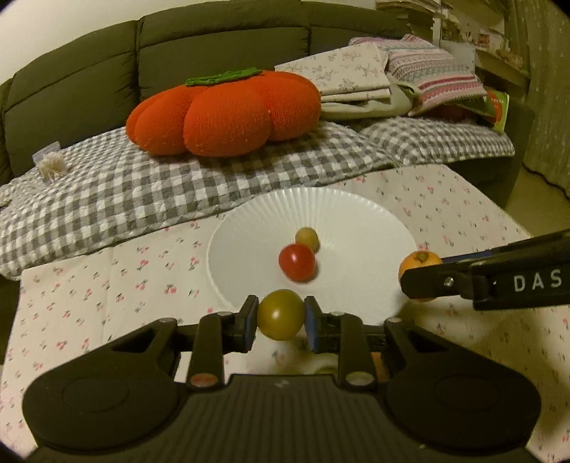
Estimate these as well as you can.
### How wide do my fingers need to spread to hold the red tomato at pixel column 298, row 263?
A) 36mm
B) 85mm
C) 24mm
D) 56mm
A)

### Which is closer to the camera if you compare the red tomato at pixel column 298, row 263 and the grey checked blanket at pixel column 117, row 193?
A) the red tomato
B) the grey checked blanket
A)

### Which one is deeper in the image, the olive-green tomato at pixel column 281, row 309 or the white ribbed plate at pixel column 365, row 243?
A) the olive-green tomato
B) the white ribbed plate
B)

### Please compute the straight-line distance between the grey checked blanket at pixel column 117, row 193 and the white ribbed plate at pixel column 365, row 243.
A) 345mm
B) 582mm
A)

